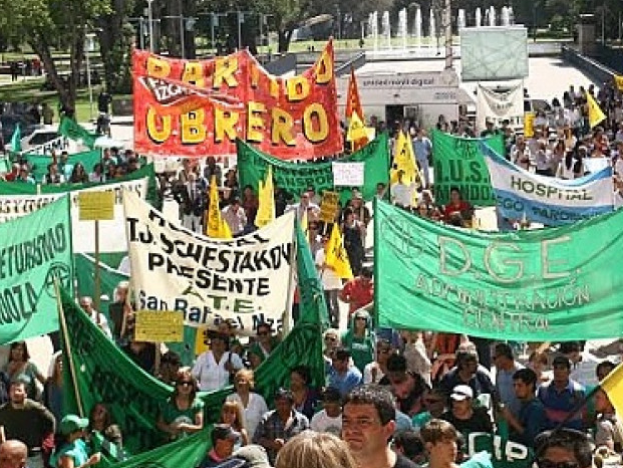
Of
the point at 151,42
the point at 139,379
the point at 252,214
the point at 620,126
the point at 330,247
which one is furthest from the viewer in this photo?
the point at 151,42

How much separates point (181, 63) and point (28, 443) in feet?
45.8

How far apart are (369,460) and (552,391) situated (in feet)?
14.1

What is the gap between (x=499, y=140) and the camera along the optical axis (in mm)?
23487

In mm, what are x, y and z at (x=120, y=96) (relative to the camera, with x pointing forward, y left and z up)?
(65849, 7606, 5466)

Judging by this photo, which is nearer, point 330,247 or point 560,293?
point 560,293

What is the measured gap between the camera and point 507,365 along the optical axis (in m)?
10.7

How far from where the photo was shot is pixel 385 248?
39.8ft

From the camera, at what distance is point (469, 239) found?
462 inches

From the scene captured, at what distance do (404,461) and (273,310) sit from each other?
6.46 m

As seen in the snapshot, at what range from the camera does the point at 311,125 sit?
945 inches

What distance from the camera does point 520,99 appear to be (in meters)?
37.1

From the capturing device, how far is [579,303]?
11451mm

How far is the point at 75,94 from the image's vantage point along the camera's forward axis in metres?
60.1

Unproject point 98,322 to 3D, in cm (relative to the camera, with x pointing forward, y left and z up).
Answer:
(1328, 171, -71)

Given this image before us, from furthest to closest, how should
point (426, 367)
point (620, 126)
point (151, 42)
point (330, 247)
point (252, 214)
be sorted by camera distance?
point (151, 42) > point (620, 126) > point (252, 214) > point (330, 247) > point (426, 367)

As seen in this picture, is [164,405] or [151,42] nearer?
[164,405]

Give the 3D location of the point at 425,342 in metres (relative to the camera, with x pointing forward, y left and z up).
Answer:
(13.39, -0.93, -0.89)

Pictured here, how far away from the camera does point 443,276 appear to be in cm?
1178

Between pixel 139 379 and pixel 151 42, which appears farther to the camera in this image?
pixel 151 42

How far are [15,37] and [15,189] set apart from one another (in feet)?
121

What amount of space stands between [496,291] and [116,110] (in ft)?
166

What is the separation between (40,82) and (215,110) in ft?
168
